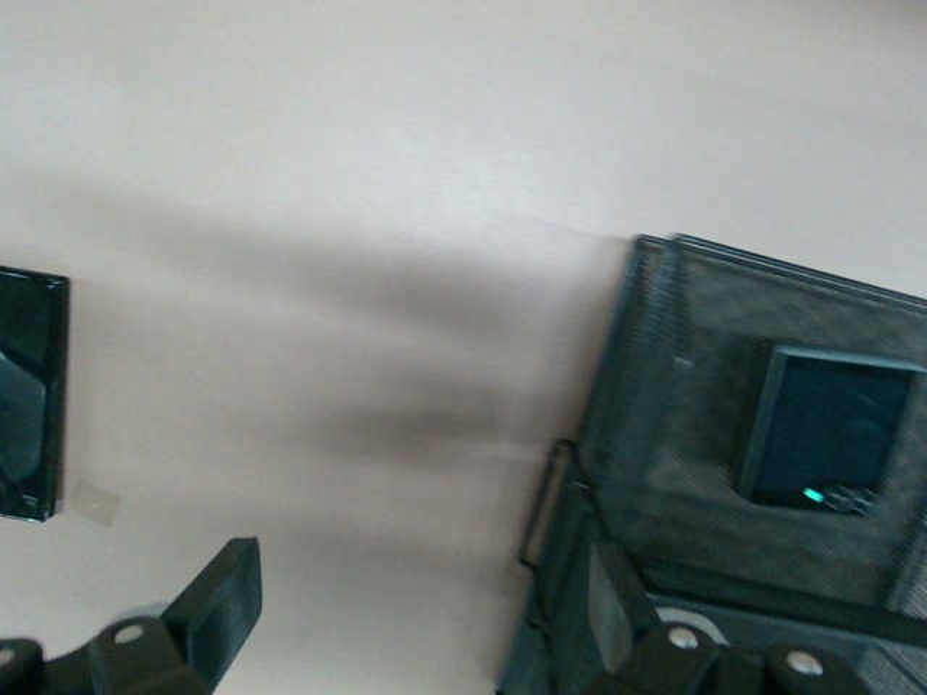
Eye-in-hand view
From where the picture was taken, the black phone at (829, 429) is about 27.4 centimeters away.
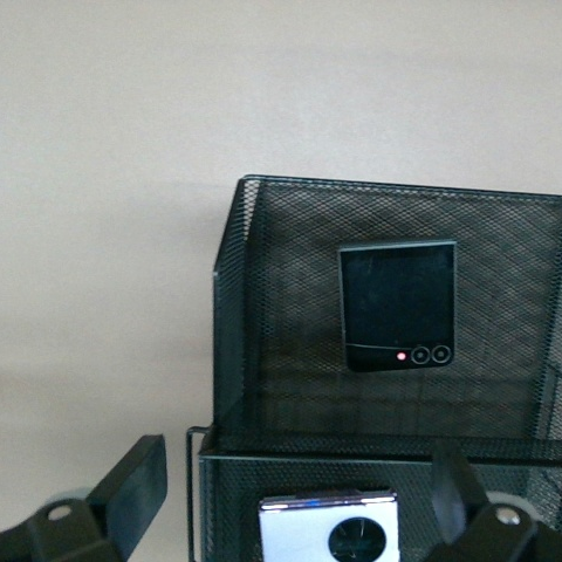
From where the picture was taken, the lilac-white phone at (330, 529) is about 24.2 centimeters away.
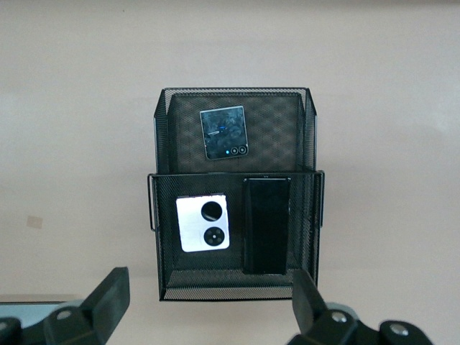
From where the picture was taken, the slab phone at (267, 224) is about 43.0 centimeters away.
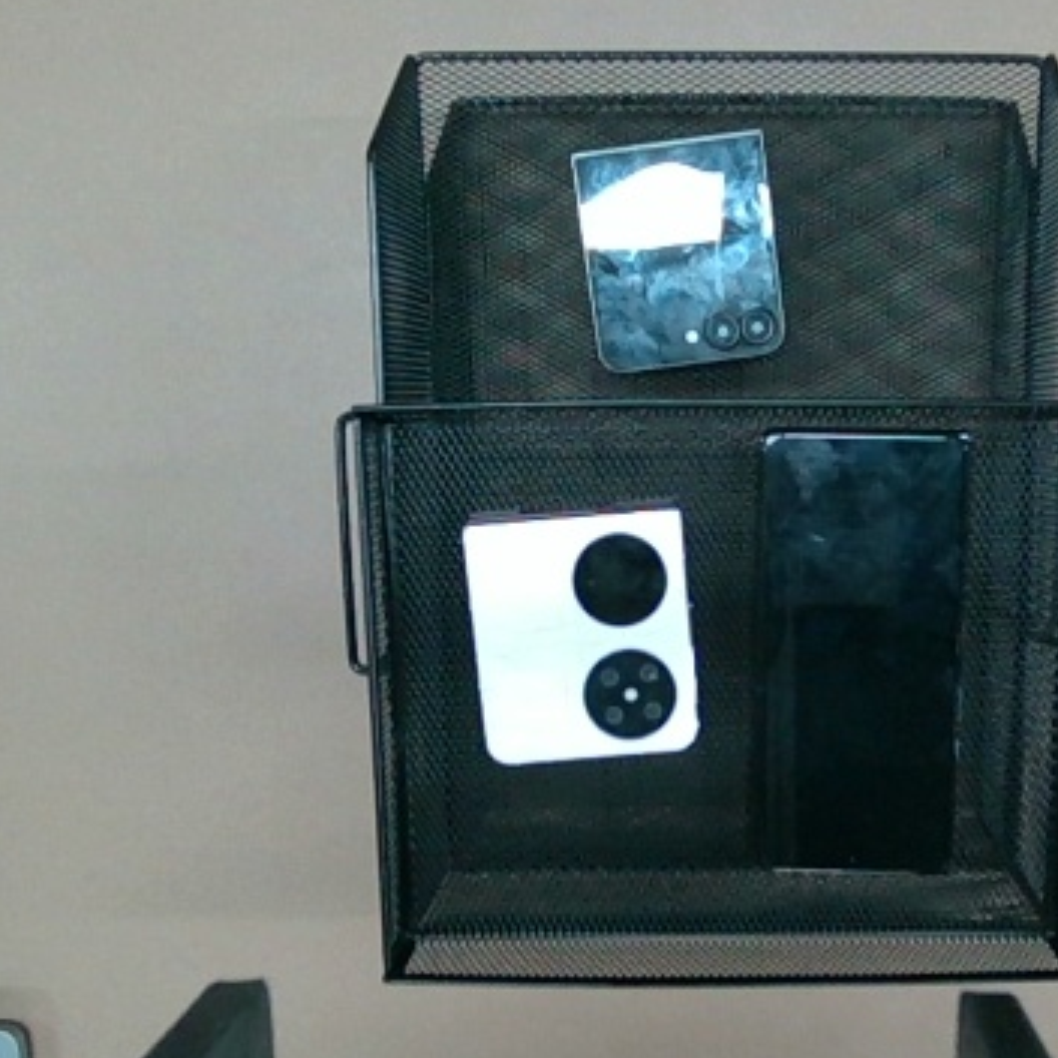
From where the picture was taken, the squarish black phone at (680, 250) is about 43.8 centimeters away.
